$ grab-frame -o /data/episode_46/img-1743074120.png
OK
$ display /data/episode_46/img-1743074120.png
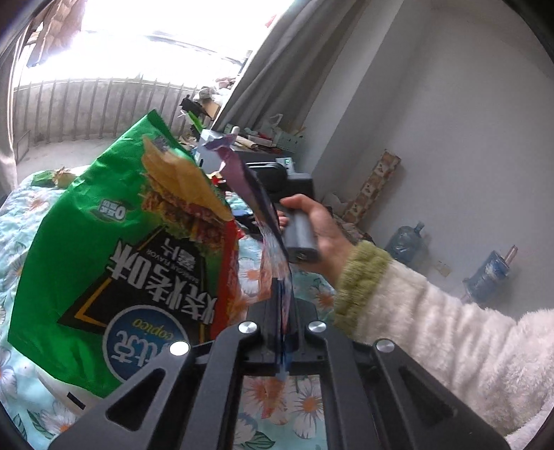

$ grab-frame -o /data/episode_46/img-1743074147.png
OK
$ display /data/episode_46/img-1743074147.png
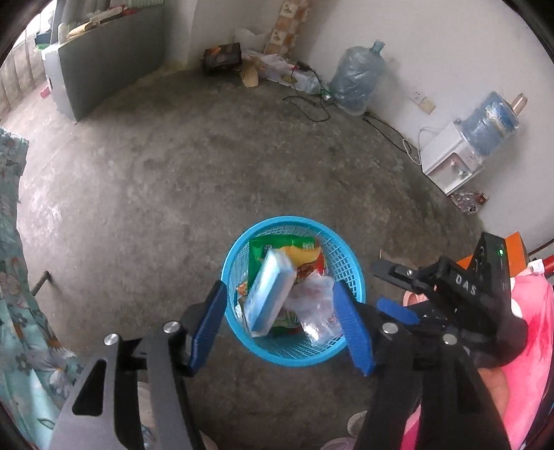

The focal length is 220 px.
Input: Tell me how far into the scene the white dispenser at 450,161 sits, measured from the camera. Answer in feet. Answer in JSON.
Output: {"value_ft": 3.0}
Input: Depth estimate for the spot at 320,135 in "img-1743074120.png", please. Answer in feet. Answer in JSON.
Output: {"value_ft": 4.7}
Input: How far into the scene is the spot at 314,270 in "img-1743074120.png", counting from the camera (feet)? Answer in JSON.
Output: {"value_ft": 0.8}
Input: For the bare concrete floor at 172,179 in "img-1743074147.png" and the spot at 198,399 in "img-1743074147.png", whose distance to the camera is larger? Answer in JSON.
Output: {"value": "bare concrete floor at 172,179 in \"img-1743074147.png\""}
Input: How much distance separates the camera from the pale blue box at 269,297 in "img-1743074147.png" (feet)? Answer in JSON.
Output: {"value_ft": 1.0}
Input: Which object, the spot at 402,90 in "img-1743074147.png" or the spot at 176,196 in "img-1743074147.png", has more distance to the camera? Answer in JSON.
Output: {"value": "spot at 402,90 in \"img-1743074147.png\""}
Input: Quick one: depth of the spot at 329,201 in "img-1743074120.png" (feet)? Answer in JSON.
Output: {"value_ft": 5.9}
